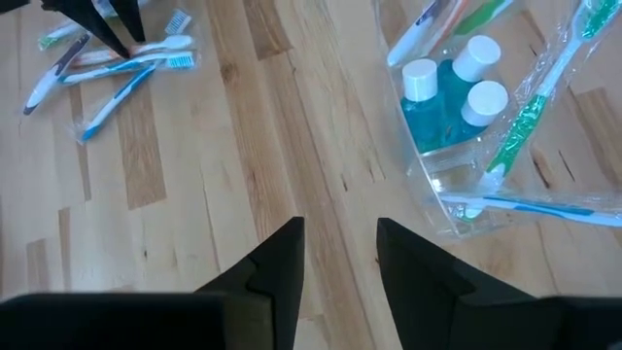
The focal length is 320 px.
- If someone denied that the green handle near (530,116) is farther from the camera than the toothbrush near (178,42), would they be right or wrong?
A) wrong
B) right
- B) right
- Cropping steadily from the left border, which object starts losing pixels first: the toothbrush near (178,42) or the green handle near (530,116)?
A) the green handle
B) the toothbrush
- B) the toothbrush
- Moving the green handle near (530,116) which way, left or right, would make it less off-centre in the picture?
A) right
B) left
- B) left
- With depth measured from the camera, does `depth(the toothbrush near (178,42)) > depth(the green handle near (530,116))` hold?
A) no
B) yes
- B) yes
- If y counts upward from the bottom of the image, does max(y of the toothbrush near (178,42), y of the green handle near (530,116)) equal the y of the toothbrush near (178,42)?
A) no
B) yes
- B) yes
- Starting from the middle of the photo, should the arm slide left or right to touch the toothbrush near (178,42)?
A) left
B) right
- A) left
